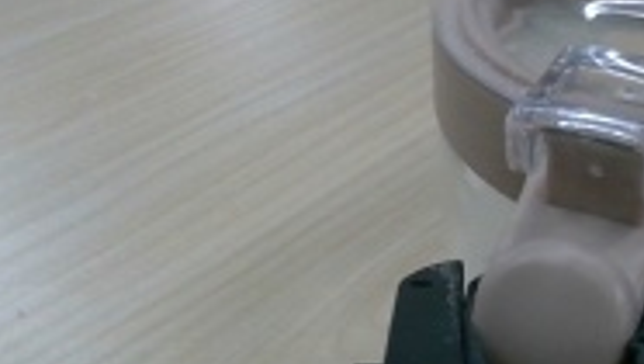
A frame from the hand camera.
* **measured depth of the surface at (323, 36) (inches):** 12.5
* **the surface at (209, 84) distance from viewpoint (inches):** 11.6
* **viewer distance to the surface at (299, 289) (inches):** 8.0
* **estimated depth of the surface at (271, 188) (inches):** 9.5
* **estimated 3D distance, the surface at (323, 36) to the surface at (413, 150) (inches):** 3.5
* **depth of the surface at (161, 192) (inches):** 9.7
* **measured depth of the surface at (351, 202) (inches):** 9.1
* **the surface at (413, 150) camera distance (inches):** 9.7
